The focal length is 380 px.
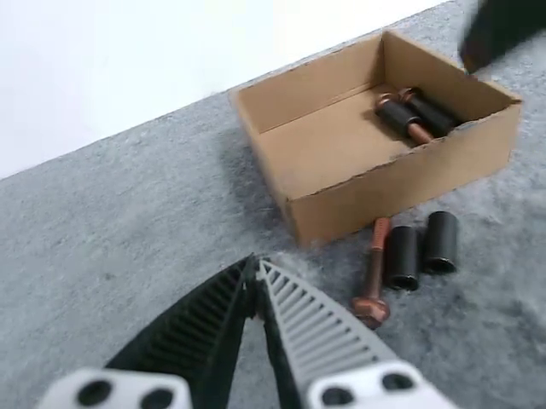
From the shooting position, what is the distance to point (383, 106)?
1.015 feet

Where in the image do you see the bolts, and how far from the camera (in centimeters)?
(375,265), 21.9 centimeters

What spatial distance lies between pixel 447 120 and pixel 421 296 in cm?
13.8

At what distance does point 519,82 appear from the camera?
0.313 meters

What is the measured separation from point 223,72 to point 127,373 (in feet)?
1.338

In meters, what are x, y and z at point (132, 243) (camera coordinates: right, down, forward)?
(-0.110, 0.030, 0.302)

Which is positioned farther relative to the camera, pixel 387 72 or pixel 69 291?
pixel 387 72

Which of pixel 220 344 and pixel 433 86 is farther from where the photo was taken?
pixel 433 86

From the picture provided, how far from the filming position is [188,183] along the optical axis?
1.105 feet

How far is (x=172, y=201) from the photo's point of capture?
0.325 m

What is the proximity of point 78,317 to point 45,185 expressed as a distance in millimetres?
200

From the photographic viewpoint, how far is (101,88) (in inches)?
16.25

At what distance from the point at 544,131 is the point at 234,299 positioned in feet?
0.871

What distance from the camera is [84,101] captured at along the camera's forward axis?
41.7cm

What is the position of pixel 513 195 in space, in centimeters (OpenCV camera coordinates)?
(14.7, -0.6, 23.6)

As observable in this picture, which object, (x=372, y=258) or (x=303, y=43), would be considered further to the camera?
(x=303, y=43)

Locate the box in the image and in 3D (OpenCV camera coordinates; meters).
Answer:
(401, 182), at (0.076, -0.013, 0.230)

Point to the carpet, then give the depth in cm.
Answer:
(101, 238), 31.6 cm

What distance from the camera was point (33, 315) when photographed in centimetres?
27.5

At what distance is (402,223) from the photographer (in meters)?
0.244
